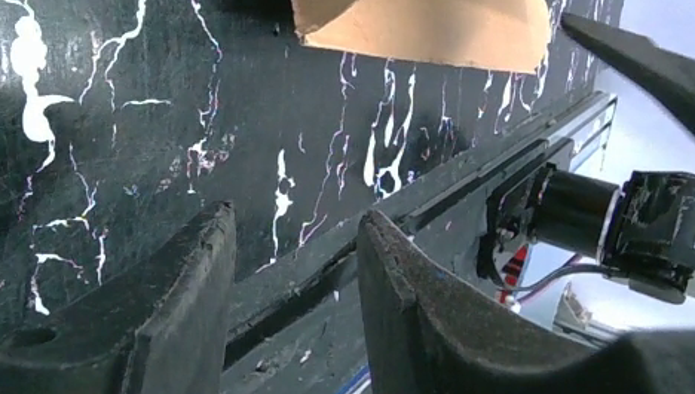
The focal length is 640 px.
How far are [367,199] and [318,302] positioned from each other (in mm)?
51

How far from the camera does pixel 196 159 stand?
19.1 centimetres

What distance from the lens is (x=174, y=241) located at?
0.117 metres

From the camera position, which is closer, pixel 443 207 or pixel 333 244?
pixel 333 244

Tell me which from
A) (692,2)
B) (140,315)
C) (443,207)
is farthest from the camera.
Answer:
(692,2)

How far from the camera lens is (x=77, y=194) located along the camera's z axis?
0.513 ft

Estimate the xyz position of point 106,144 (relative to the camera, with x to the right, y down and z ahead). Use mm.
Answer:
(-61, -13, 159)

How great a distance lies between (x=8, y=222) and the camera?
0.467 ft

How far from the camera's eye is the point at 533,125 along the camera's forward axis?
1.699ft

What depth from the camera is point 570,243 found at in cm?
52.4

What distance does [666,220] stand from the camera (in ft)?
1.546

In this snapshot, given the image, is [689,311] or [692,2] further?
[689,311]

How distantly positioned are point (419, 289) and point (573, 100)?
1.887 ft

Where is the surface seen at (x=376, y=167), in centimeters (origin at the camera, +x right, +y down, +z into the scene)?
(1.3, -1.4, 29.5)

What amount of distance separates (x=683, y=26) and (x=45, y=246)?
2.369 feet

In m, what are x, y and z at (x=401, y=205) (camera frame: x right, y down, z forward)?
(0.027, 0.004, 0.336)

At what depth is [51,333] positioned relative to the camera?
76 mm

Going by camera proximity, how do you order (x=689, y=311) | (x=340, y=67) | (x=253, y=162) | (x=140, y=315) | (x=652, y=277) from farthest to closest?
(x=689, y=311)
(x=652, y=277)
(x=340, y=67)
(x=253, y=162)
(x=140, y=315)

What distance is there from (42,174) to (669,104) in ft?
0.670

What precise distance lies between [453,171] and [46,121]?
0.278 m

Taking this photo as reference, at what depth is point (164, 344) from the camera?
7.6 cm

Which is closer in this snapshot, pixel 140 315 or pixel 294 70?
pixel 140 315

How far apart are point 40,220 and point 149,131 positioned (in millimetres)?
37
